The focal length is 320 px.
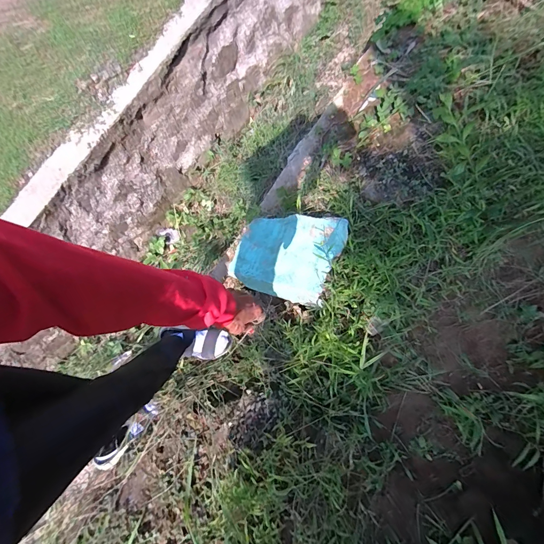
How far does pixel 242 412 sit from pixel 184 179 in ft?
5.99

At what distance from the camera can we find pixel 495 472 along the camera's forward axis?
21.94 inches

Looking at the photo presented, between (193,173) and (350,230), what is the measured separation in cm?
165.0

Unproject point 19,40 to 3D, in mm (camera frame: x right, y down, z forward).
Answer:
(-1425, -1307, 1787)

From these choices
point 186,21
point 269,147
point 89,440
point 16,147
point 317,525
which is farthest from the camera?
point 269,147

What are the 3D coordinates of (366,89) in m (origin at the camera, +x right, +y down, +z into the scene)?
(0.346, -0.669, 1.161)

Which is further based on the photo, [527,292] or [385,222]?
[385,222]

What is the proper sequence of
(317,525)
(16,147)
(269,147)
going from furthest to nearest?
(269,147) > (16,147) > (317,525)

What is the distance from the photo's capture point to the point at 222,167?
219.5 centimetres

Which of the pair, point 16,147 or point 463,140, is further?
point 16,147

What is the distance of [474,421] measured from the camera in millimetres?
555

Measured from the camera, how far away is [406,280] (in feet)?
2.31

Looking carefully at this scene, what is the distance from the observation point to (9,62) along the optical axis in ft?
5.66

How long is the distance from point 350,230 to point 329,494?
600mm

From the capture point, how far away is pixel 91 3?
5.864 feet

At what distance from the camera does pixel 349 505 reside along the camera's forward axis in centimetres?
57.7

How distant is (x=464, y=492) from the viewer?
0.56 m

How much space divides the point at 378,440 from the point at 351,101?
43.56 inches

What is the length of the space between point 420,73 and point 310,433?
3.629 ft

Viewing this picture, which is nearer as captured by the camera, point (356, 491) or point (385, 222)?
point (356, 491)

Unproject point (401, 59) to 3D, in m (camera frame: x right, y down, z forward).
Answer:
(0.459, -0.755, 1.126)

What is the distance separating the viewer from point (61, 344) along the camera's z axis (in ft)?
6.41

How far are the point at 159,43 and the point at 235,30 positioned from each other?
563 millimetres
